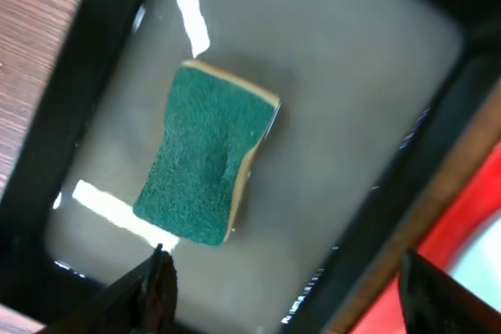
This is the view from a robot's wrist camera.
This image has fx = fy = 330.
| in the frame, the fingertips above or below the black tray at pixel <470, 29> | below |
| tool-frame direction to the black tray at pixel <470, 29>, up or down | up |
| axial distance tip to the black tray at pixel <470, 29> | 11.8 cm |
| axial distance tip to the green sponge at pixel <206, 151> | 8.5 cm |
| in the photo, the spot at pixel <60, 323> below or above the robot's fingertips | below |
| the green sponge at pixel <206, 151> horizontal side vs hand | left |
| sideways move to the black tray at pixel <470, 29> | right 9.9 cm |
